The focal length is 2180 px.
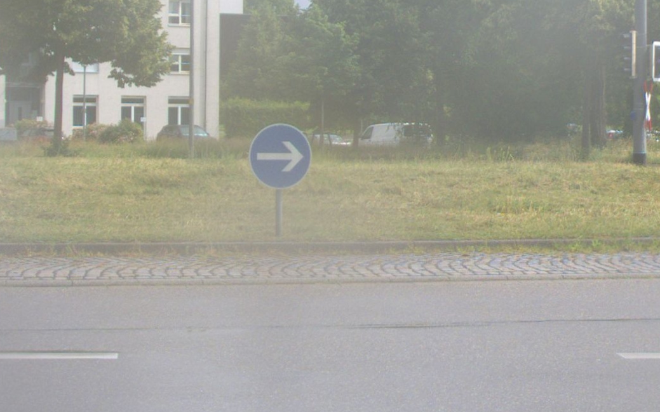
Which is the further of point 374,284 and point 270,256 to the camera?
point 270,256

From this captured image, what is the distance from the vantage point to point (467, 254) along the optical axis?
1960cm

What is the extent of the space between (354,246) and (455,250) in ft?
3.00

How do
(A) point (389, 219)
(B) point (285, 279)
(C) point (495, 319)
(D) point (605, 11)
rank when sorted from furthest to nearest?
(D) point (605, 11) > (A) point (389, 219) > (B) point (285, 279) > (C) point (495, 319)

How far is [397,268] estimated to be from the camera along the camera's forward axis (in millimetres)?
19786

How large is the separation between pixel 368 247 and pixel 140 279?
2.95 m

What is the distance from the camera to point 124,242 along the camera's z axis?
18.9 m

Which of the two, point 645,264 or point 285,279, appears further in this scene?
point 645,264

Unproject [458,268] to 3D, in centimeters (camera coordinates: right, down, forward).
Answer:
(105, 51, 1784)

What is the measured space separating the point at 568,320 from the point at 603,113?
64.5 m

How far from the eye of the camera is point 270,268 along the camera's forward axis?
17.7 metres

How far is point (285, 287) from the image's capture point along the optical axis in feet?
55.9

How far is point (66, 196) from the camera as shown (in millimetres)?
24729

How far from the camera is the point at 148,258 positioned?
18605mm

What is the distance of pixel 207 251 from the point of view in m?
19.1

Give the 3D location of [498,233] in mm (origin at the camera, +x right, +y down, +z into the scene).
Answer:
(1557, 253, 20126)

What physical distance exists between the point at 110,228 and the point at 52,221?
0.92m

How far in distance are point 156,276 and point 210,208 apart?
5.51 m

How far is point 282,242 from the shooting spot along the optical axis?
64.3 ft

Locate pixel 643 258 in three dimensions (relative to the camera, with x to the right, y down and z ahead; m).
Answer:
(2.79, 0.46, 19.36)

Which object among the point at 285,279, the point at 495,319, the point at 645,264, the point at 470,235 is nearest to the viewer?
the point at 495,319

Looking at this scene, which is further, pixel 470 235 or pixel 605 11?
pixel 605 11

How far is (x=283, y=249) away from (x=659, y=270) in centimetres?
340
